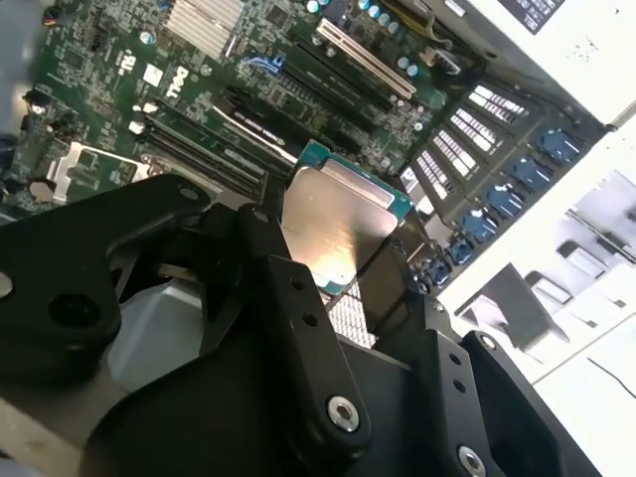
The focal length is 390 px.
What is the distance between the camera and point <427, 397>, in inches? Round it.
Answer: 3 inches
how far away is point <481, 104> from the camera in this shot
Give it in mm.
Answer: 282 millimetres
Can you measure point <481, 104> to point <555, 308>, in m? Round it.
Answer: 0.30 metres
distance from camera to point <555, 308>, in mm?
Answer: 457 millimetres
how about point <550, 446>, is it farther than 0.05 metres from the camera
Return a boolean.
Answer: True
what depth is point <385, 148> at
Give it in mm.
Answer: 337 millimetres
